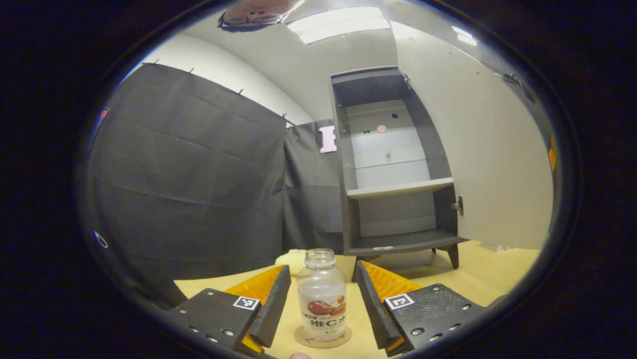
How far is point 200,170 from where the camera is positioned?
81.1 cm

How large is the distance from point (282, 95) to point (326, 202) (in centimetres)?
231.0

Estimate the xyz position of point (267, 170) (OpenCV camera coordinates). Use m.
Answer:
(-0.430, -0.107, 1.317)

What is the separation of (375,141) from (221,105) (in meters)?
1.22

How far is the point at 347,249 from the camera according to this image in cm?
43.9

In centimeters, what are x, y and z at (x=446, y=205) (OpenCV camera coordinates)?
(46.8, 9.9, 43.3)

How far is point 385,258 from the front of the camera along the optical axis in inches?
23.84

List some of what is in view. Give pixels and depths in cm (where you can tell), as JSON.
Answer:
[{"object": "clear bottle", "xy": [322, 294]}, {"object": "dark cabinet", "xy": [393, 164], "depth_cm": 66.2}, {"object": "round coaster", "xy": [306, 340]}]

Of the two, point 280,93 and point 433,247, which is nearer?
point 433,247

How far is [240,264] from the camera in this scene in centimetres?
85.2

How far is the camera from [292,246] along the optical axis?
1124mm

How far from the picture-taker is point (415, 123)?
0.62 meters

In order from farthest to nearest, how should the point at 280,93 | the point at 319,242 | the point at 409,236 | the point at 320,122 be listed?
the point at 280,93 → the point at 320,122 → the point at 319,242 → the point at 409,236

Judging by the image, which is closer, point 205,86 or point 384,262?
point 384,262

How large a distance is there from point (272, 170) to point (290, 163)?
17.1 centimetres

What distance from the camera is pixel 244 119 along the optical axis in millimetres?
1198

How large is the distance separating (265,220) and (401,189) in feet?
3.26

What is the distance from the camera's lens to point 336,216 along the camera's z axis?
105.9 centimetres
